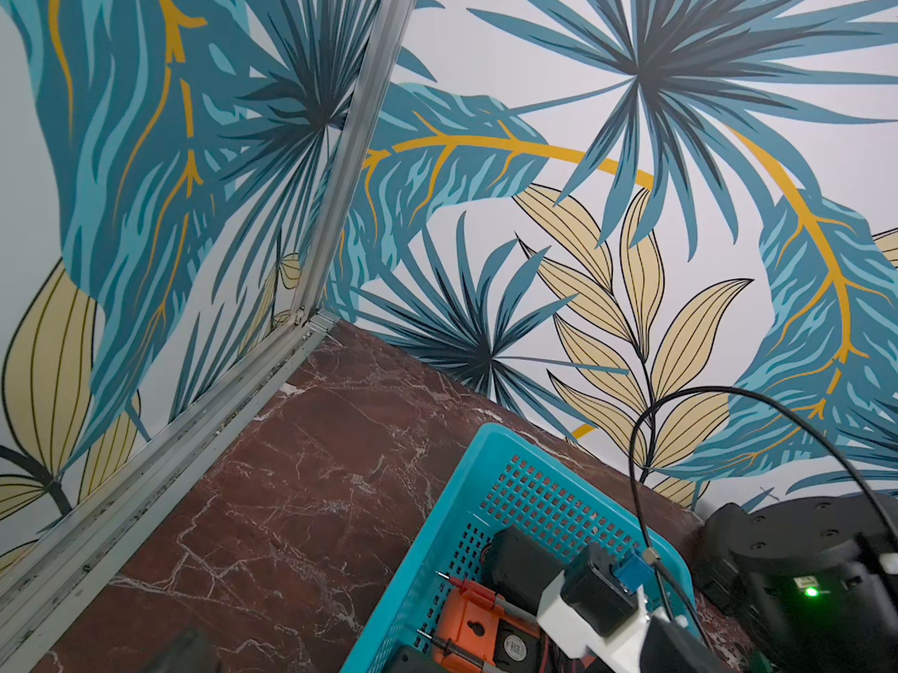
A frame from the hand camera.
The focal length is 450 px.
What about the basket at column 508, row 487, within 60 centimeters of the jaw tips? Write 1 for yes and 0 for no. 1
